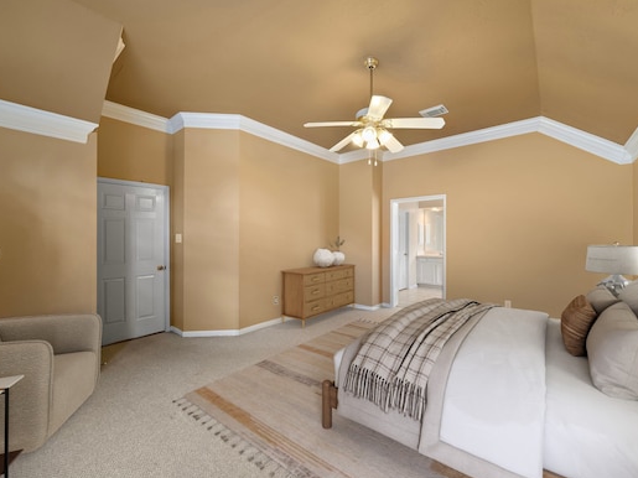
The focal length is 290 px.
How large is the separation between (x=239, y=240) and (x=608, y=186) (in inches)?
185

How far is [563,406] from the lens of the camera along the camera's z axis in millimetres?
1224

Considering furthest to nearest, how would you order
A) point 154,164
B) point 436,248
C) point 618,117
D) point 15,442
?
point 436,248 → point 154,164 → point 618,117 → point 15,442

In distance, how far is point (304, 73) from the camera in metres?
2.82

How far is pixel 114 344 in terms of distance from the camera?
3.78m

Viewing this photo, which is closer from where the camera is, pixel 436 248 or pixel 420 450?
pixel 420 450

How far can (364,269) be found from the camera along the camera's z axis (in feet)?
17.3

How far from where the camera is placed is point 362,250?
17.4 ft

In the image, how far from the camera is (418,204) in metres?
6.09

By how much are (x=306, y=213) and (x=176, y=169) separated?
6.64 feet

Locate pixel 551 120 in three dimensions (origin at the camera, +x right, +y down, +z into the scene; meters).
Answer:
(3.02, -1.53, 3.46)

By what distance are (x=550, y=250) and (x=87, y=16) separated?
530 cm

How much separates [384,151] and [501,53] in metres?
2.94

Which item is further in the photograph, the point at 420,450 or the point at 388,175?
the point at 388,175

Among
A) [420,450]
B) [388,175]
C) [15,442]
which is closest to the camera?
[420,450]

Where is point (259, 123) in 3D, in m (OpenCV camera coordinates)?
(-0.81, -1.64, 4.10)

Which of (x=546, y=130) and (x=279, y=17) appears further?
(x=546, y=130)

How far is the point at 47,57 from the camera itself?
7.85 ft

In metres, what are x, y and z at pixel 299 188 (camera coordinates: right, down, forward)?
(-0.30, -0.84, 4.82)

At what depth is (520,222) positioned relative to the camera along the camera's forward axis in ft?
12.7

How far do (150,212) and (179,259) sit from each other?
732 millimetres

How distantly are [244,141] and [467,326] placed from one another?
352cm

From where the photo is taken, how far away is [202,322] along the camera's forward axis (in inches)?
157
